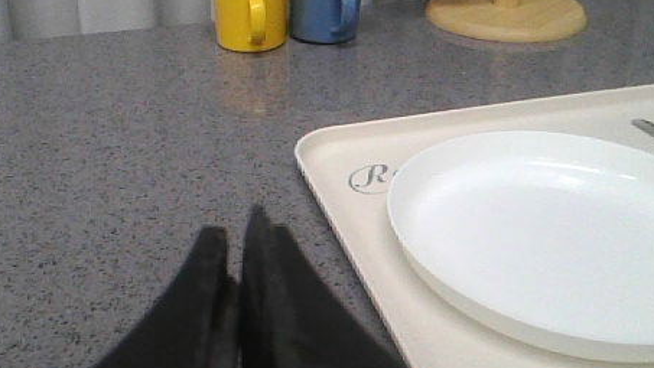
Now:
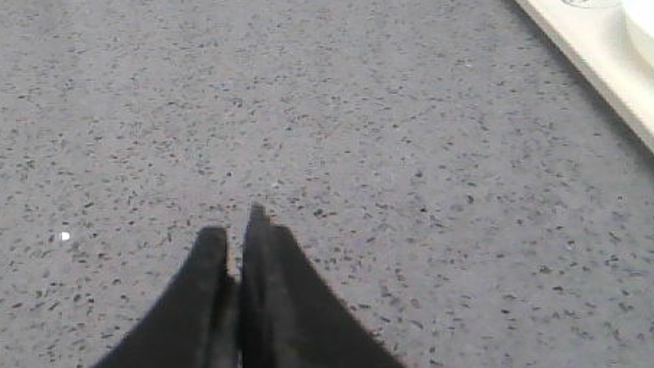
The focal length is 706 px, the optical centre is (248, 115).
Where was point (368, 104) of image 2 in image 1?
hidden
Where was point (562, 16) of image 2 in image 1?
[348, 208]
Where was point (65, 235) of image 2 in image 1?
out of view
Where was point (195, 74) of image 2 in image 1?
[35, 306]
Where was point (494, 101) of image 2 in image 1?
hidden
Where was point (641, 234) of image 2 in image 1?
out of view
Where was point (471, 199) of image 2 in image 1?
out of view
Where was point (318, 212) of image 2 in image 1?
out of view
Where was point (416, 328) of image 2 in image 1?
out of view
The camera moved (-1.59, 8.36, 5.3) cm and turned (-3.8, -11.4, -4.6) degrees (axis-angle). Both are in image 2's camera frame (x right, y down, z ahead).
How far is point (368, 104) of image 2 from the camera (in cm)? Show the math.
In image 1: hidden, so can't triangulate
Estimated depth ≈ 28.8 cm
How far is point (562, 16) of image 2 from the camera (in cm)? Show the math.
In image 1: (348, 208)
Lens distortion: small
Corrected for the turn = (348, 208) rotated by (3.8, 11.4, 4.6) degrees = (490, 178)
Parallax in y = 178 - 16 = 162 px
Pixels from centre = 178 - 115 = 63 px
Depth = (focal length · move down - pixels from centre · move ahead) / parallax = (706 · 8.36 - 63 · 5.3) / 162 = (5902.16 - 333.9) / 162 = 5568.26 / 162 = 34.4 cm
